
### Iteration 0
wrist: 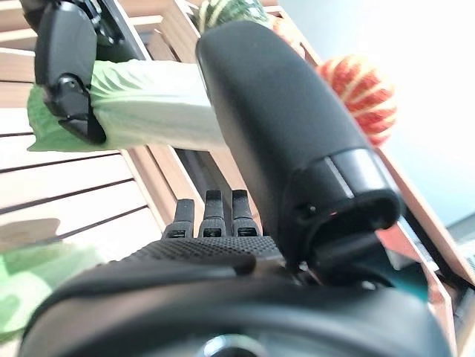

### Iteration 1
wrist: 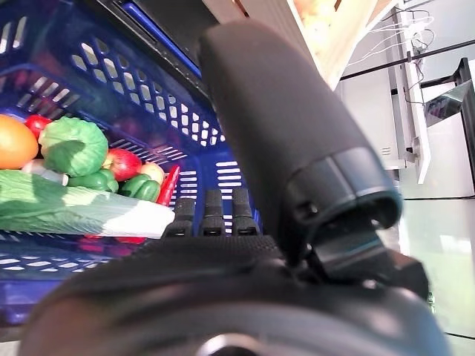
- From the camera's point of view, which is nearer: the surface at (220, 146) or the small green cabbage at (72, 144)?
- the small green cabbage at (72, 144)
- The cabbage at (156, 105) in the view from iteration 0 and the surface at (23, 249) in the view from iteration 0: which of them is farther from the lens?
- the surface at (23, 249) in the view from iteration 0
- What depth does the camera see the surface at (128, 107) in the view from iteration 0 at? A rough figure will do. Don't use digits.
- eight inches
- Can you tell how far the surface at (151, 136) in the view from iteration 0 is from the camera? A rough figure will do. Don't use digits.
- nine inches
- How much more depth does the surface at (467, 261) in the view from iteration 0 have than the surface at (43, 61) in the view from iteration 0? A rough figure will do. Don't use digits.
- fifteen inches
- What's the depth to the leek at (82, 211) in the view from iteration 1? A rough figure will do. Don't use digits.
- thirteen inches
